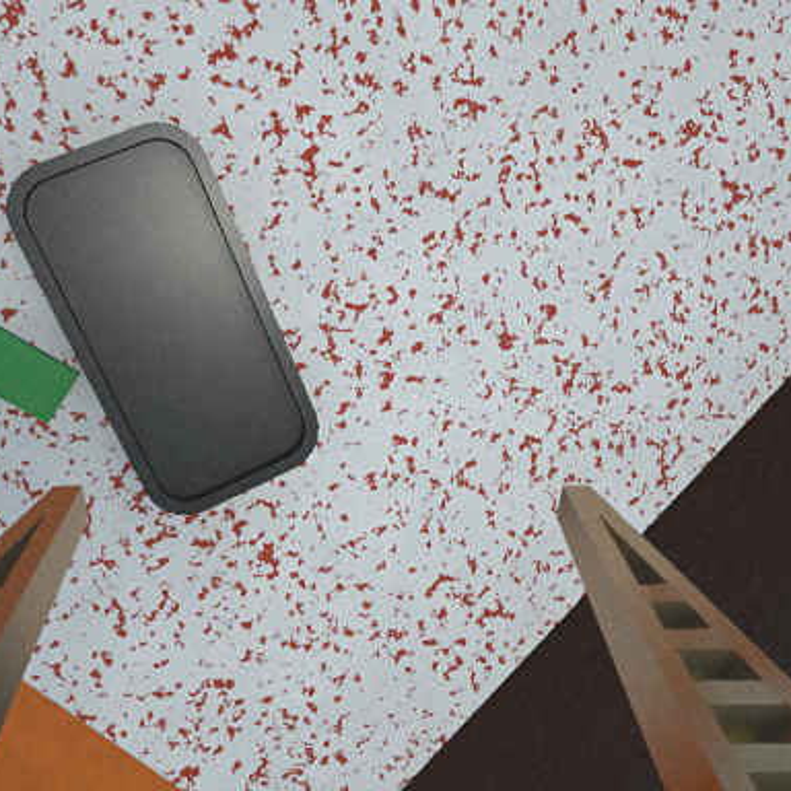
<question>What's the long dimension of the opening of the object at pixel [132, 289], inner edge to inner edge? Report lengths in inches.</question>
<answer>8.0</answer>
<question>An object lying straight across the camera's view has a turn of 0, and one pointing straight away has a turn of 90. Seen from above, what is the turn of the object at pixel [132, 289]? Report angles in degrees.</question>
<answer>69</answer>
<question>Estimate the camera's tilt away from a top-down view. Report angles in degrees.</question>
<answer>22</answer>
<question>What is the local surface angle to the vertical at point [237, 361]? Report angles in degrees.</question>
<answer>90</answer>
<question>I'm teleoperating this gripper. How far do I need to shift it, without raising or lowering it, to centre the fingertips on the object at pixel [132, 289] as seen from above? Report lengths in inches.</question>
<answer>0.5</answer>
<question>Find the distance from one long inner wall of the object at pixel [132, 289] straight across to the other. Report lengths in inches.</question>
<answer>3.8</answer>
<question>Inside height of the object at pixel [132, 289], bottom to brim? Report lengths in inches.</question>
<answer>0.5</answer>
